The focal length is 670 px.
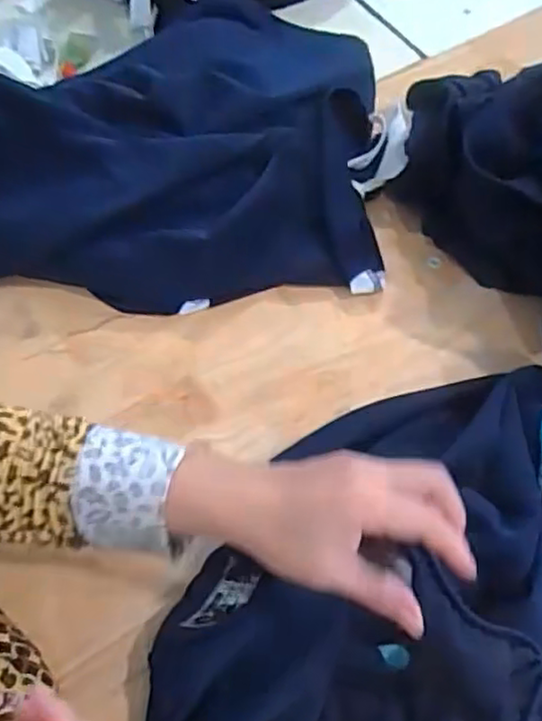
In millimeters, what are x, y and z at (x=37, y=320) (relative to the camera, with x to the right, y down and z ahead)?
(-197, -32, 583)

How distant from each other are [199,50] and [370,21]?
9.71 inches

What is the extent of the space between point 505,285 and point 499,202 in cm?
7.3

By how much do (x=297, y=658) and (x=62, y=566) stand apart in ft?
0.622

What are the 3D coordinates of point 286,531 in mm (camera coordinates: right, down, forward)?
(8, 91, 352)

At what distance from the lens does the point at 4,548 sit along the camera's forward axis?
0.479 m

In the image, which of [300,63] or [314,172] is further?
[300,63]

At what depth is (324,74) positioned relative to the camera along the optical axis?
664 millimetres

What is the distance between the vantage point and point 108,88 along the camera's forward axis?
23.94 inches

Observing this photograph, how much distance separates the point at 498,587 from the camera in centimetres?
40.6

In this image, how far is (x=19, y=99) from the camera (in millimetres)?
551

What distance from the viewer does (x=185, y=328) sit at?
57.8cm

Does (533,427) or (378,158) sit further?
(378,158)

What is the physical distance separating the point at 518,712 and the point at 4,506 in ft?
1.024

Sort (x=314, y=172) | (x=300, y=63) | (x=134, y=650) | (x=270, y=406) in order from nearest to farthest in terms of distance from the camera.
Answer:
(x=134, y=650) < (x=270, y=406) < (x=314, y=172) < (x=300, y=63)

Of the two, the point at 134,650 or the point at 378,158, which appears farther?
the point at 378,158

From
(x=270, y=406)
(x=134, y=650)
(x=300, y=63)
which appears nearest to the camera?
(x=134, y=650)

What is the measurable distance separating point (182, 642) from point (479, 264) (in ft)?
1.264

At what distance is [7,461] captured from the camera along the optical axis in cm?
38.9

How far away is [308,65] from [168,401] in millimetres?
367

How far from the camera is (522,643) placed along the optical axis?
36.7 centimetres

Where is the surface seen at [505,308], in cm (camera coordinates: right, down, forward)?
(20.3, -4.4, 57.8)

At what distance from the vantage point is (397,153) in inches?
23.95
